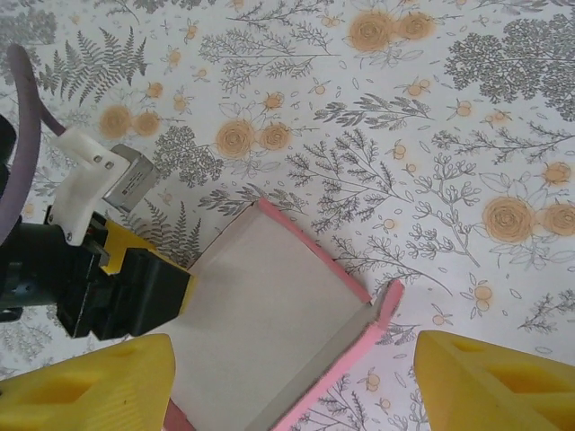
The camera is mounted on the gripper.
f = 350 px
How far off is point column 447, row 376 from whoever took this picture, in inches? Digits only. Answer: 3.0
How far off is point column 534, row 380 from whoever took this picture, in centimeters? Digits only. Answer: 7.0
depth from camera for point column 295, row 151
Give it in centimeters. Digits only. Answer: 34.2
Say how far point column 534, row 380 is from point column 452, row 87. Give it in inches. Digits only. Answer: 12.2
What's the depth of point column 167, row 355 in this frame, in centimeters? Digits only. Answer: 9.0
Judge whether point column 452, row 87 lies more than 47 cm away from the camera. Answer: nope
